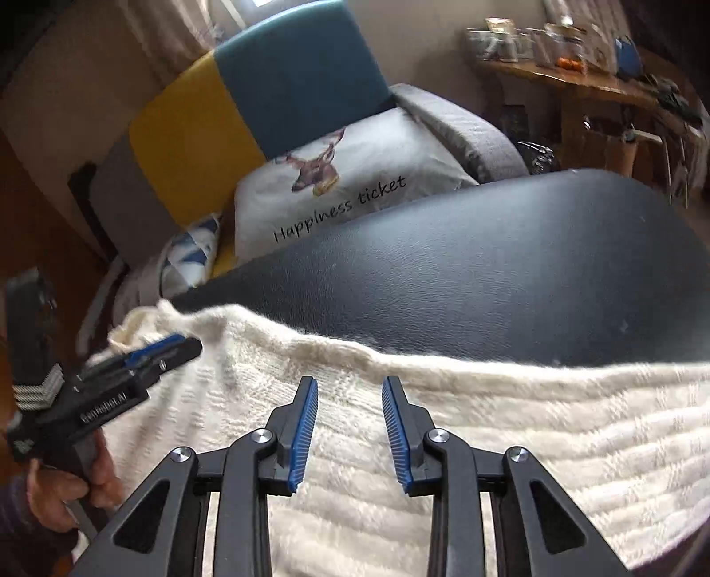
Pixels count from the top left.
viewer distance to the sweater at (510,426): 106 mm.
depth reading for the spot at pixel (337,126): 577 mm.
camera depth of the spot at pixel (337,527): 106 mm.
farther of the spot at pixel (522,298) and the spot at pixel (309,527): The spot at pixel (522,298).
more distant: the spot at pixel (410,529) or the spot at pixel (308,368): The spot at pixel (308,368).
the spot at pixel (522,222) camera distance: 177 mm.
